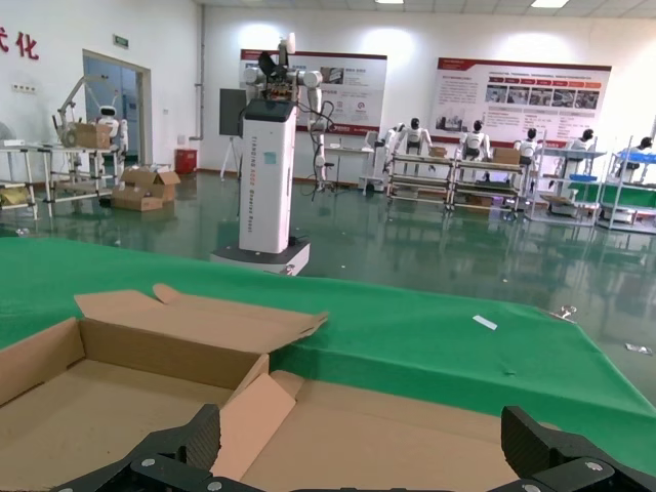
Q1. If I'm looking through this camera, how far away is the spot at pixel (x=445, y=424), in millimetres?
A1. 425

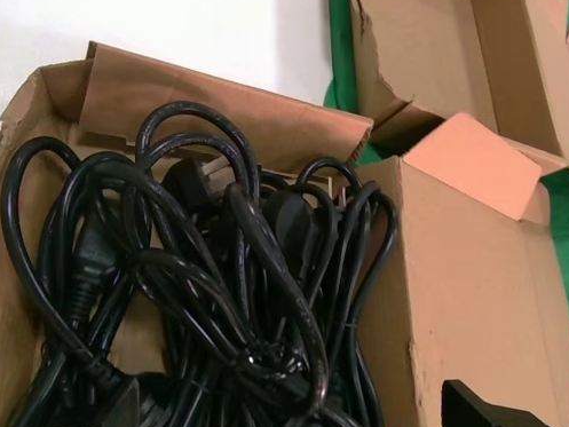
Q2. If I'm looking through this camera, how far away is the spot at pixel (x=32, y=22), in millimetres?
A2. 257

